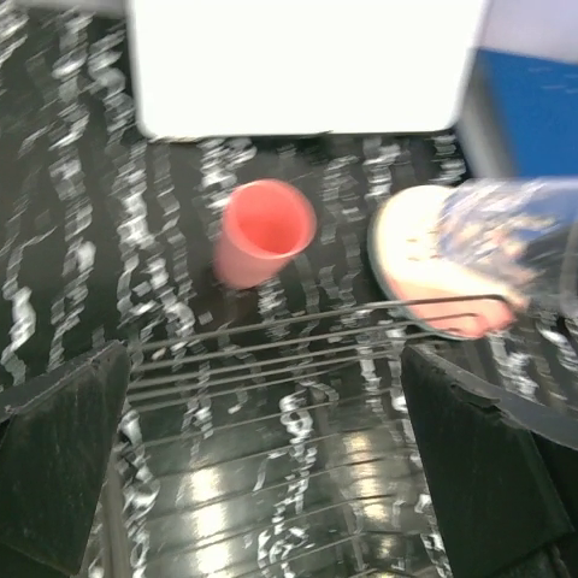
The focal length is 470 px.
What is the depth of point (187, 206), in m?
0.520
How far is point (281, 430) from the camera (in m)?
0.461
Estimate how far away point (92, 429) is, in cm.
11.8
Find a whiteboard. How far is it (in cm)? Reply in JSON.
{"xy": [220, 66], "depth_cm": 51.4}
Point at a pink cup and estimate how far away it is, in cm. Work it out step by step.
Position in the image: (269, 219)
Edges: (255, 285), (277, 181)
Apparent size = sqrt((277 - 255)**2 + (285 - 181)**2) = 106 px
True size ~ 10.4 cm
Depth = focal length * true size / apparent size = 470 * 10.4 / 106 = 46.1 cm
